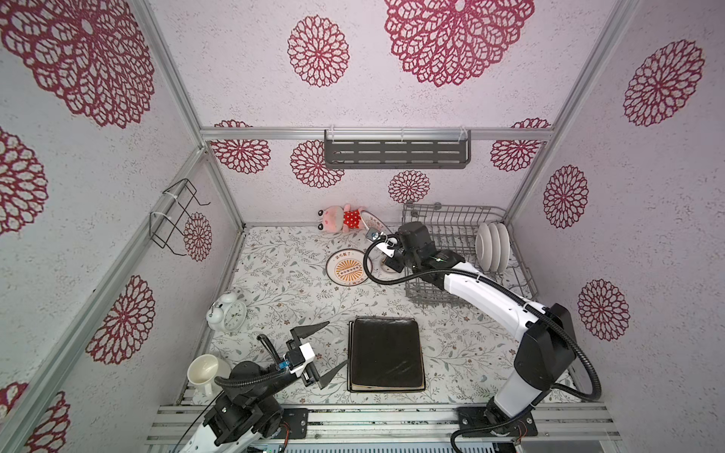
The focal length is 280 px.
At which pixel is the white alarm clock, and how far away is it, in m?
(229, 314), 0.872 m
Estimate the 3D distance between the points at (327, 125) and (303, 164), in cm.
18.9
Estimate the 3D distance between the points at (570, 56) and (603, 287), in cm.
66.0
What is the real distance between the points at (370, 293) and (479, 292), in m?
0.530
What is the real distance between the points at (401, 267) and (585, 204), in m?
0.604
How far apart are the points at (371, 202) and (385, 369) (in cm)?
68.0
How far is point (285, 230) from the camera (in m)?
1.218
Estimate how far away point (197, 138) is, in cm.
93.1
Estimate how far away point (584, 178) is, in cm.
85.5
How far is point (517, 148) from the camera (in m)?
1.014
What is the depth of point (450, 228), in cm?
122.3
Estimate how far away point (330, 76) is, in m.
0.827
